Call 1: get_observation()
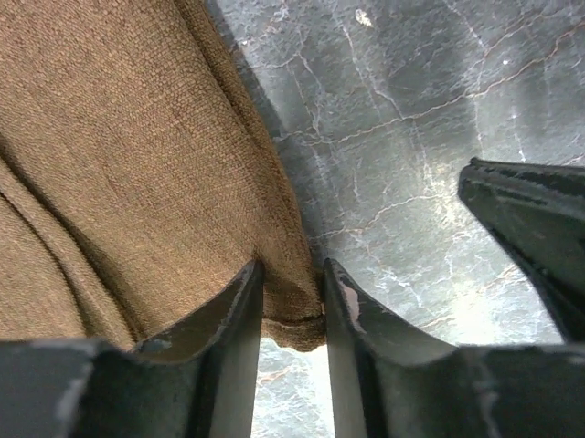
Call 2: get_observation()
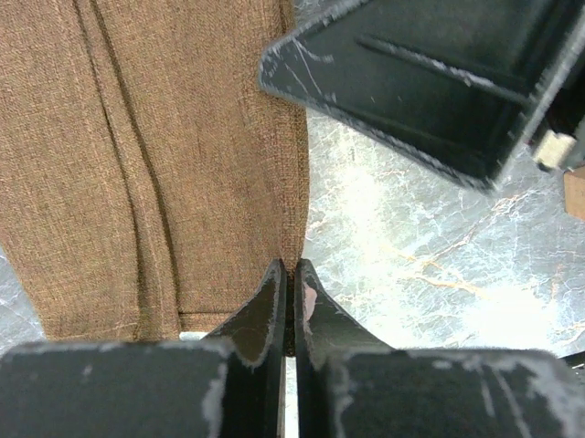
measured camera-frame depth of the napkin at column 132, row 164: 177 mm
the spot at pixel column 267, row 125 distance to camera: 174 mm
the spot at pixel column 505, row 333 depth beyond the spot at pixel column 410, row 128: 133 mm
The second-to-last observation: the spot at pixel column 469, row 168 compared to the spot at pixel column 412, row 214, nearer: the spot at pixel column 469, row 168
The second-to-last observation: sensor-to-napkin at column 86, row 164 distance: 136 mm
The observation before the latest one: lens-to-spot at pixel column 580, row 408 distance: 30 mm
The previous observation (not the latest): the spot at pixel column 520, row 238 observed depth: 82 mm
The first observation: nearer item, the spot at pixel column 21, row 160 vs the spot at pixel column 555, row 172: the spot at pixel column 555, row 172
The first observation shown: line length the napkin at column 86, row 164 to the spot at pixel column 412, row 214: 116 mm
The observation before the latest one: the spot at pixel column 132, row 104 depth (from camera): 124 mm
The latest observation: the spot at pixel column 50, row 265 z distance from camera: 187 mm
